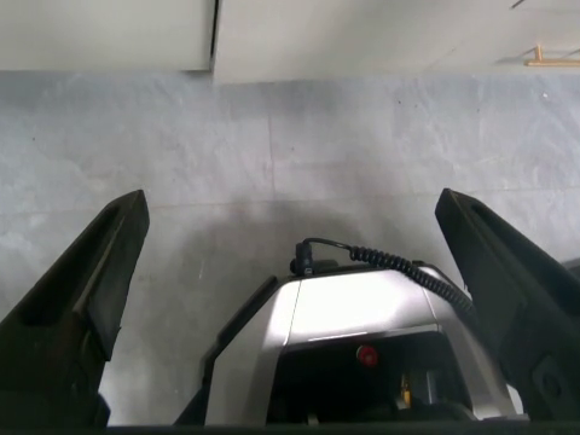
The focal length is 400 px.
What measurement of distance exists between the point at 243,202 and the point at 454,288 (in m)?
0.405

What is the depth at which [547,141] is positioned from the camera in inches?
38.13

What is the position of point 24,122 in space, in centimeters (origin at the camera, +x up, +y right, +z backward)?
(17.3, -48.3, -68.3)

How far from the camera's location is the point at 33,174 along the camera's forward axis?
2.250 feet

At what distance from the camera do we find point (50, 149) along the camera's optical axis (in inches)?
27.29

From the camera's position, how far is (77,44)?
524 millimetres

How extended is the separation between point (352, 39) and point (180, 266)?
0.495 meters

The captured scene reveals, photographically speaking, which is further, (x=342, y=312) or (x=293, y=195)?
(x=293, y=195)

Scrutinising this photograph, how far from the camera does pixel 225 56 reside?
61.4 cm

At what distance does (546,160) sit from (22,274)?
114.5 cm

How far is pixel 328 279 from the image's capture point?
1.808 ft

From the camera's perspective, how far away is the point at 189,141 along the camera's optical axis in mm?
755

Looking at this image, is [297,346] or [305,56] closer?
[297,346]

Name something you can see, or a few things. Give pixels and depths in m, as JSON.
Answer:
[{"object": "grey floor", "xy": [364, 145], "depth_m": 0.844}]

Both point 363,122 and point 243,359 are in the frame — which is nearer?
point 243,359

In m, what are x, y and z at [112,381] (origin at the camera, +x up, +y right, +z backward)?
(-0.305, -0.331, -0.705)

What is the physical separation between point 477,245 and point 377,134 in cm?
74.7

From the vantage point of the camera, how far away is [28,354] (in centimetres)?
8.7
